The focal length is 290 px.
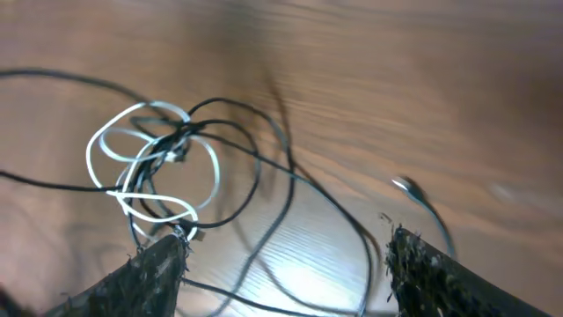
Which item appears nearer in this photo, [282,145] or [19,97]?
[282,145]

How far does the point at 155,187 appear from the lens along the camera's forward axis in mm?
426

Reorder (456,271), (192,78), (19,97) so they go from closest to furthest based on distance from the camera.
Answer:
(456,271), (192,78), (19,97)

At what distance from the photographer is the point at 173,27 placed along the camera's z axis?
46.5cm

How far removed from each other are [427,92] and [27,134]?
2.458 ft

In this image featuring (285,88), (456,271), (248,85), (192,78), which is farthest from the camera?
(192,78)

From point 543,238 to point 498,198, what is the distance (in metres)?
0.04

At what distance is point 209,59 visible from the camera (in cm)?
42.2

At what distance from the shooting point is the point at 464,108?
0.28 metres

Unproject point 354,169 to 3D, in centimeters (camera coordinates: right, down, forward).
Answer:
(8.3, 1.3, 31.3)

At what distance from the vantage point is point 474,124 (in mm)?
273

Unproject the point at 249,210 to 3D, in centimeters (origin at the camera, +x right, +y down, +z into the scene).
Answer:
(-3.7, 6.7, 35.8)

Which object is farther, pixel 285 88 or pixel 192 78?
pixel 192 78

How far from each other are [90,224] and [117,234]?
70 millimetres

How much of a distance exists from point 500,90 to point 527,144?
5.6cm

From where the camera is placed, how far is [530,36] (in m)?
0.27

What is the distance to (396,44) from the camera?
0.32 meters

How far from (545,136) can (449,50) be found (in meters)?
0.12

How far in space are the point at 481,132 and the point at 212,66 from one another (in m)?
0.34

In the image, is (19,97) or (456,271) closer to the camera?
(456,271)

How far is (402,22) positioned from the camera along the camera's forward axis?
0.32 metres

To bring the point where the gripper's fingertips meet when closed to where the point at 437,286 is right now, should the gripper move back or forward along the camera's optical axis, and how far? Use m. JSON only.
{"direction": "back", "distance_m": 0.032}

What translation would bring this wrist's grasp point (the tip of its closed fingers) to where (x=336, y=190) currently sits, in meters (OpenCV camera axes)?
(0.064, 0.002, 0.223)

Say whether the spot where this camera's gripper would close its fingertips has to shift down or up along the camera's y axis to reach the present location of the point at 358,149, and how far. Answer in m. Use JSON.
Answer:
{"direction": "up", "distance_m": 0.044}

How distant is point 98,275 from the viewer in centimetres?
44.9

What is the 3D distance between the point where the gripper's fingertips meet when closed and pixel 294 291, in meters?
0.25

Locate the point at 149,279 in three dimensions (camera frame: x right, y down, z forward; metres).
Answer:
(-0.035, 0.033, 0.076)
